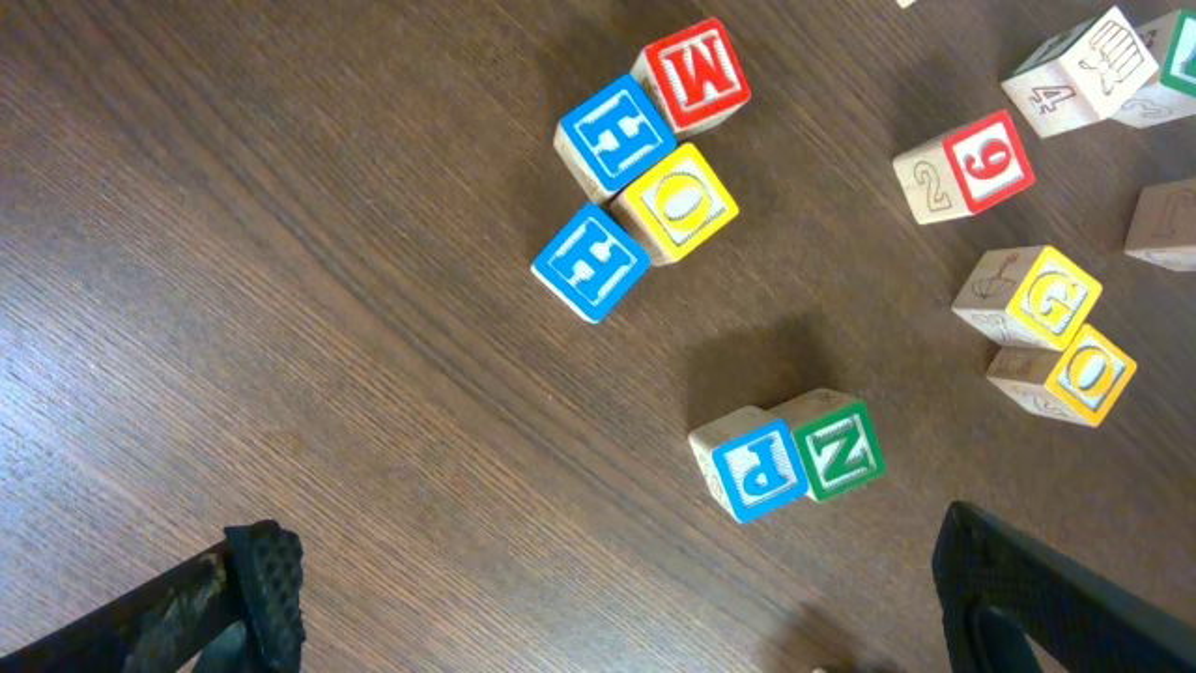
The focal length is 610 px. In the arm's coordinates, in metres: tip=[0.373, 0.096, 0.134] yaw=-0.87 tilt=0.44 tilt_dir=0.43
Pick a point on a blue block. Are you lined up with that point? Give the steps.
Blue block: at (757, 460)
Spot straight below the gripper: (549, 413)
Gap right in the image: about 0.073 m
Gap up in the image: about -0.013 m
Image right, in the arm's axes = (cos(yaw), sin(yaw)) = (cos(-0.87), sin(-0.87)) = (0.645, -0.764)
Image up, in the arm's axes = (-sin(yaw), cos(yaw)) = (0.764, 0.645)
Move = gap right * image right + gap up * image up = 0.073 * (0.645, -0.764) + (-0.013) * (0.764, 0.645) = (0.037, -0.064) m
Target = tip + move = (0.373, 0.096) + (0.037, -0.064) = (0.410, 0.032) m
Length of the move = sqrt(0.037^2 + (-0.064)^2) = 0.074 m
Lined up (within 0.02 m)? 0.074 >= 0.02, so no
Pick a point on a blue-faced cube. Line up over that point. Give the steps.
Blue-faced cube: at (591, 264)
Spot straight below the gripper: (549, 413)
Gap right in the image: about 0.012 m
Gap up in the image: about 0.055 m
Image right, in the arm's axes = (cos(yaw), sin(yaw)) = (cos(-0.87), sin(-0.87)) = (0.645, -0.764)
Image up, in the arm's axes = (-sin(yaw), cos(yaw)) = (0.764, 0.645)
Move = gap right * image right + gap up * image up = 0.012 * (0.645, -0.764) + 0.055 * (0.764, 0.645) = (0.050, 0.026) m
Target = tip + move = (0.373, 0.096) + (0.050, 0.026) = (0.423, 0.122) m
Length of the move = sqrt(0.050^2 + 0.026^2) = 0.056 m
Lined up already (within 0.02 m)? 0.056 >= 0.02, so no
